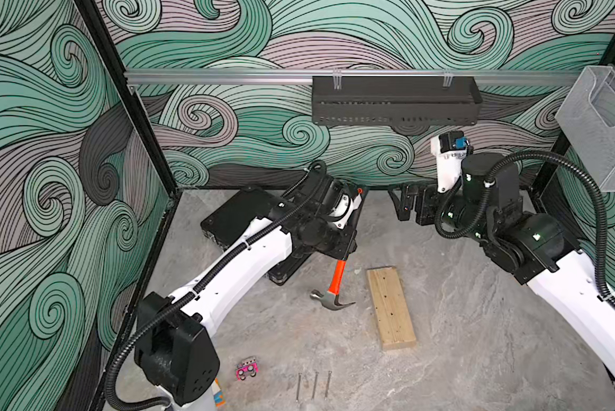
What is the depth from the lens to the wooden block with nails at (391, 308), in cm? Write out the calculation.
Edge pixels: (382, 267), (400, 348)
Real span ~ 20.4 cm
Span in the image = sqrt((400 - 382)**2 + (348 - 267)**2) = 83 px
Focal length ~ 380 px
Depth = focal length * real span / span in the image = 380 * 20.4 / 83 = 93.4 cm
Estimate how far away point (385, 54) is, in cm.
94.5
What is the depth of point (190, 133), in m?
1.120
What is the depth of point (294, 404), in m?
0.822
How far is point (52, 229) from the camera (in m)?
0.765
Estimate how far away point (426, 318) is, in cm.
94.7
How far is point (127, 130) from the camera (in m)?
1.030
